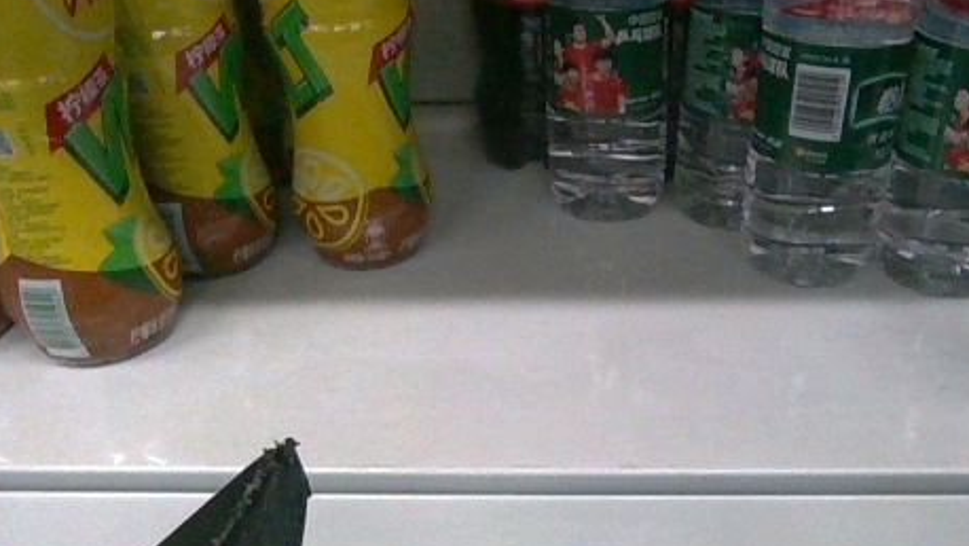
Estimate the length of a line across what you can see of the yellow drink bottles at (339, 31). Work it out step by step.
Physical size ≈ 6.3 cm
Edges: (268, 43), (414, 19)
Size in the image = √((414 - 268)² + (43 - 19)²) = 148 px
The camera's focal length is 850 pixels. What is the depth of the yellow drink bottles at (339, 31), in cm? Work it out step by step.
Depth = focal length · physical size / size in the image = 850 · 6.3 / 148 = 36.2 cm
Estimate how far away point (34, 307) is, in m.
0.33
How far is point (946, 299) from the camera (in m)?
0.40
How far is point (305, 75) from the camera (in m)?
0.37
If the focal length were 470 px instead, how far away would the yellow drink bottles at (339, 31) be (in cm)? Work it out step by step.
Depth = focal length · physical size / size in the image = 470 · 6.3 / 148 = 20.0 cm
